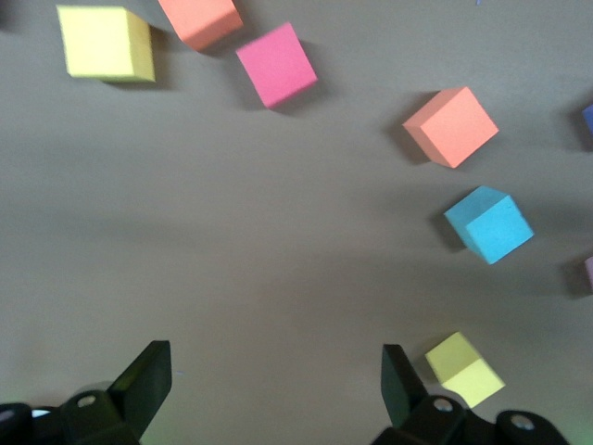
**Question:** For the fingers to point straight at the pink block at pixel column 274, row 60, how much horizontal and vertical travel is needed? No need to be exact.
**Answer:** Needs 1 cm left and 21 cm up to point at the pink block at pixel column 274, row 60.

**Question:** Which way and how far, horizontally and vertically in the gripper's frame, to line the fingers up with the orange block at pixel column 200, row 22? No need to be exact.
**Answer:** The alignment correction needed for the orange block at pixel column 200, row 22 in the gripper frame is 9 cm left and 24 cm up.

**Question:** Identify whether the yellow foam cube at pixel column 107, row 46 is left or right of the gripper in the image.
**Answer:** Going by the photo, left.

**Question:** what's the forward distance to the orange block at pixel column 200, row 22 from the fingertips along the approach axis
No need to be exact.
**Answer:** About 20 cm along the axis.

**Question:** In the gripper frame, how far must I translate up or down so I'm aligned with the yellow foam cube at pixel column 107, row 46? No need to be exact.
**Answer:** It's 22 cm up.

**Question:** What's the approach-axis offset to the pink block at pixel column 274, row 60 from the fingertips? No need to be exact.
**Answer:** 21 cm ahead.

